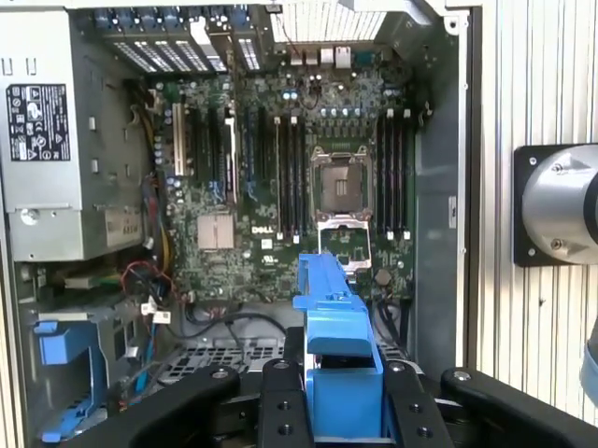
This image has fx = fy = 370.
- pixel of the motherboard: [280, 167]
